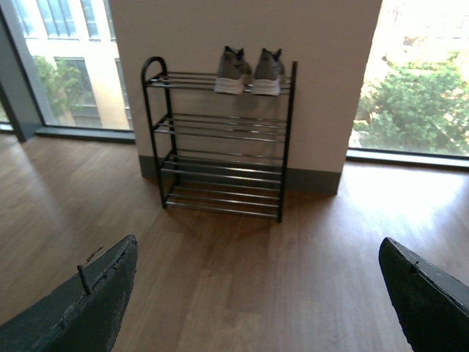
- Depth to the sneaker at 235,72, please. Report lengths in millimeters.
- 926 millimeters
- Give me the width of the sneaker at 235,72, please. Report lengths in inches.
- 4.5 inches
